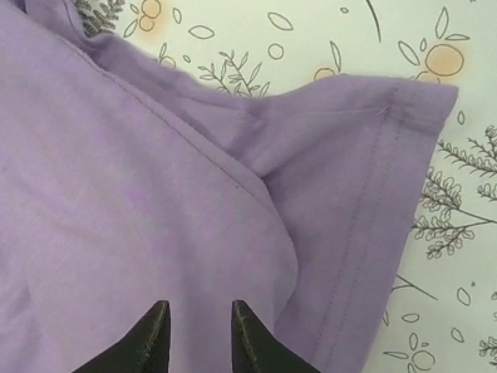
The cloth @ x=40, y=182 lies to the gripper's left.
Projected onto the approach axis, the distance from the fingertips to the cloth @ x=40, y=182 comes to 75 millimeters.
